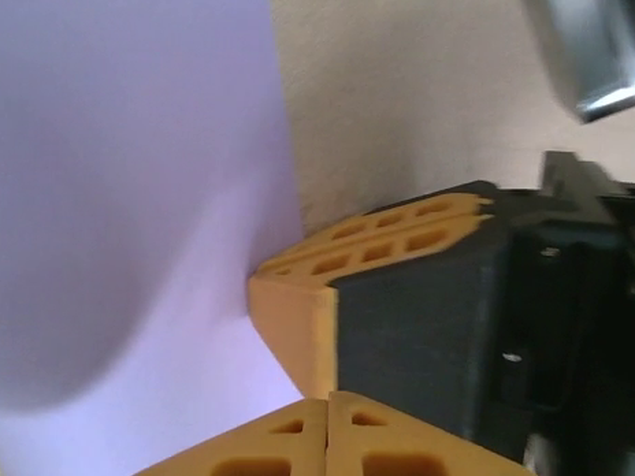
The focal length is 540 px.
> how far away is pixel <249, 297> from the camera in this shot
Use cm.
15cm
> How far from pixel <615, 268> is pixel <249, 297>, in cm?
9cm
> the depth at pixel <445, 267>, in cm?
11cm
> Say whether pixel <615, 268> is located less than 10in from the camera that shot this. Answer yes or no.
yes
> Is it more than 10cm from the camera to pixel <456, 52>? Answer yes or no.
yes
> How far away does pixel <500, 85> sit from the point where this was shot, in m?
0.18m
